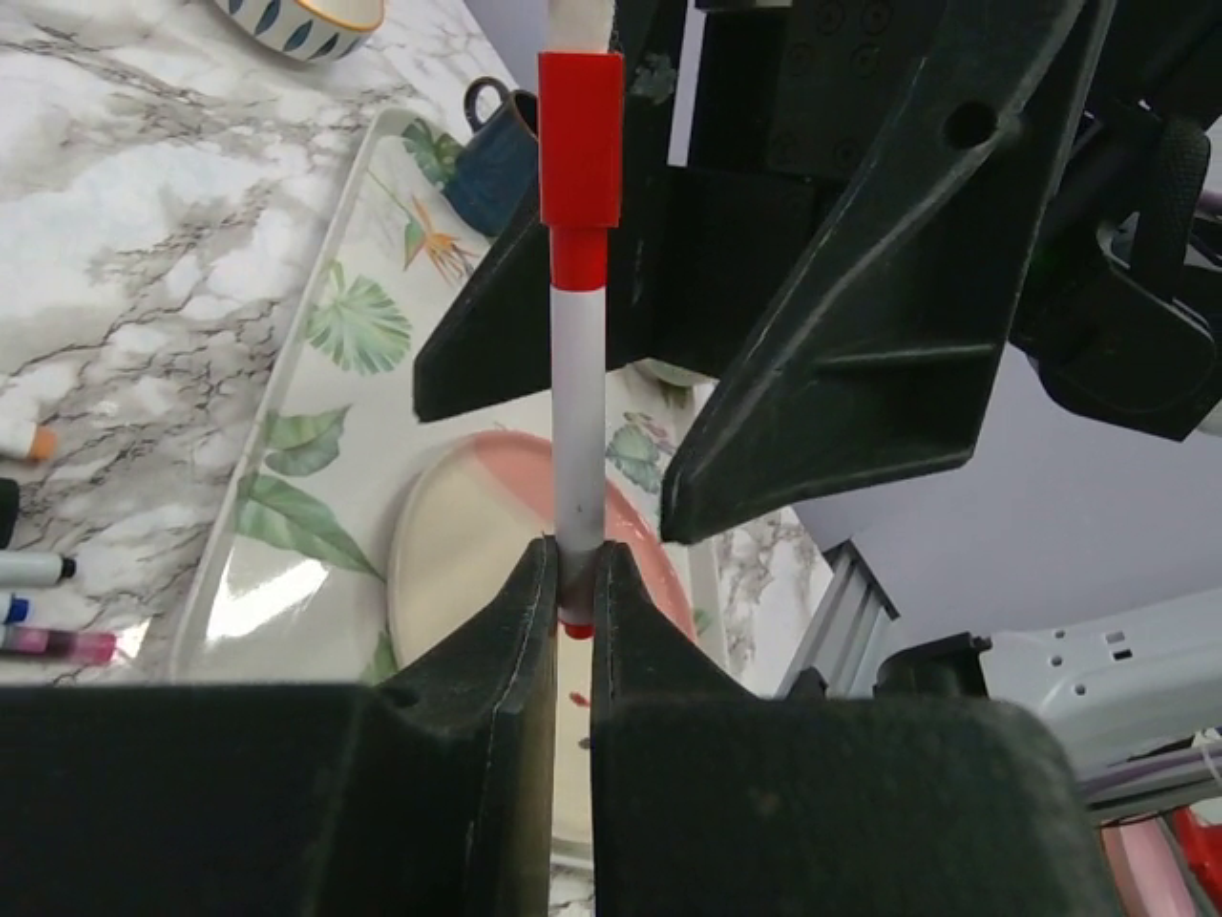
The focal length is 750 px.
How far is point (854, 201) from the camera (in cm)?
12.2
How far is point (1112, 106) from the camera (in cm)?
19.7
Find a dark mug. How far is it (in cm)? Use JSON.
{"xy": [499, 163], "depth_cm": 47.8}
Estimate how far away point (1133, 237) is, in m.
0.21
